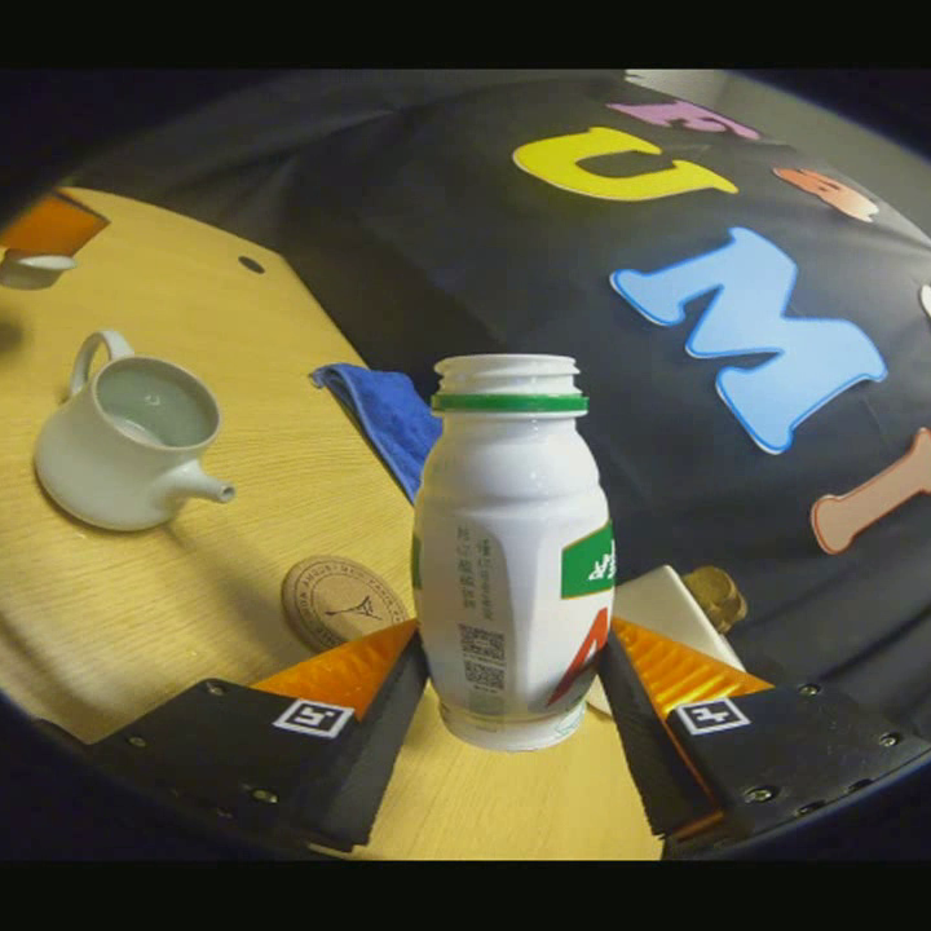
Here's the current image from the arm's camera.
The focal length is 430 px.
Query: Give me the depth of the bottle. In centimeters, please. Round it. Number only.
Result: 10
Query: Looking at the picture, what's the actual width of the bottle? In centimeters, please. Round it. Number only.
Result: 5
